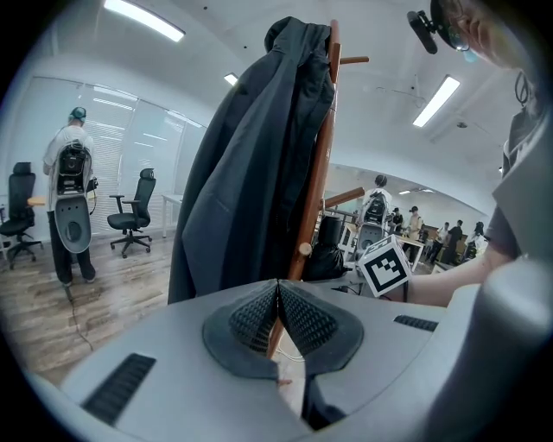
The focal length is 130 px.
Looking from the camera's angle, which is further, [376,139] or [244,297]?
[376,139]

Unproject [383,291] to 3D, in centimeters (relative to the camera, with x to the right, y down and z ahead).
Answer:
(16.1, 11.0, 15.3)

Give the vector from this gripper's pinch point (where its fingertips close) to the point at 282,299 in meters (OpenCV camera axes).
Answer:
(-0.004, 0.010, -0.016)

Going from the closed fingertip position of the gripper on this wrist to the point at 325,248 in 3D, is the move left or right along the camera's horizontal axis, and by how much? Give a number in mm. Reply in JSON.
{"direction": "right", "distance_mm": 82}

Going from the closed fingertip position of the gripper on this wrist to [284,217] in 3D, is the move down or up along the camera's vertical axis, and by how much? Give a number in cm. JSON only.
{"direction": "up", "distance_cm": 5.6}

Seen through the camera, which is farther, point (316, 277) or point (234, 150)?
point (316, 277)

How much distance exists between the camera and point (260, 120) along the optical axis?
0.529 feet

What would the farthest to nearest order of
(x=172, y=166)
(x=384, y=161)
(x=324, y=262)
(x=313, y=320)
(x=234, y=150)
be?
(x=384, y=161)
(x=172, y=166)
(x=324, y=262)
(x=234, y=150)
(x=313, y=320)

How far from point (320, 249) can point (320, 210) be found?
0.243 ft

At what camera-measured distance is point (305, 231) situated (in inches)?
9.43

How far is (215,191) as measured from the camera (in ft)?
0.451

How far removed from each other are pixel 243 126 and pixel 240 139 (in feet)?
0.078

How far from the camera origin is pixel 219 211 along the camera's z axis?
14.2cm

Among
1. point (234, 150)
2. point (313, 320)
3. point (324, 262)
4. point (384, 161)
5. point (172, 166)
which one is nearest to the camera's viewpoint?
point (313, 320)

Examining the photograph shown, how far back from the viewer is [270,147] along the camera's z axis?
0.188m

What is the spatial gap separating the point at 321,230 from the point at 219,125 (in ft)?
0.815

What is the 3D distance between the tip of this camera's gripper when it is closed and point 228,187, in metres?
0.118

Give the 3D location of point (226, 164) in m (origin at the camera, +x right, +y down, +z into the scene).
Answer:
(-0.061, -0.066, 0.143)

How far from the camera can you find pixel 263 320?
82 millimetres

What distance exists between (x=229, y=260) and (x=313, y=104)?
12.16 inches

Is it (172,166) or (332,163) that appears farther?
(332,163)

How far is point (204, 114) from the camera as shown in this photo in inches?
89.64

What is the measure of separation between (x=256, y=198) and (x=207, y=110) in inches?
144.57

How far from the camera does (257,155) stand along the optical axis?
176mm

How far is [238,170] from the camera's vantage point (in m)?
0.151

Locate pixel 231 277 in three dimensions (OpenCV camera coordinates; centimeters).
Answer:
(-6.9, 8.6, 17.8)

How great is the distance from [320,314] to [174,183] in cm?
314.3
